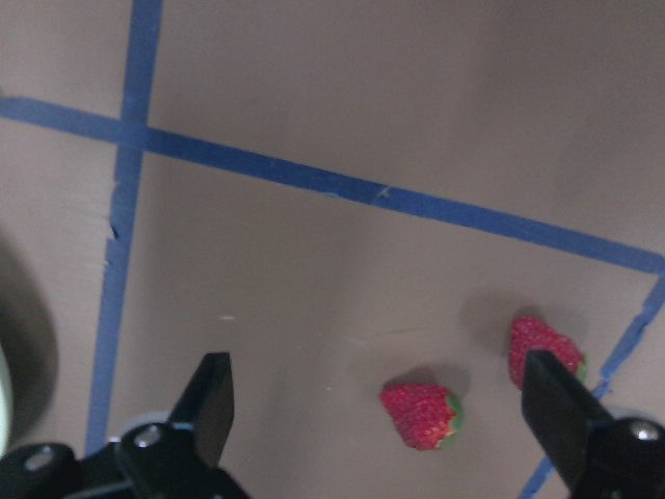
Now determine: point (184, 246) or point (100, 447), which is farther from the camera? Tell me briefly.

I think point (100, 447).

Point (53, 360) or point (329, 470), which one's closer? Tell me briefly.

Point (53, 360) is closer to the camera.

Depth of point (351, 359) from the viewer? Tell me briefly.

Approximately 23.1 cm.

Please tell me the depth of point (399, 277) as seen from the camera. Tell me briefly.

Point (399, 277) sits about 21.2 cm away.

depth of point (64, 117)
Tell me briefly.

The camera is 17.8 cm from point (64, 117).

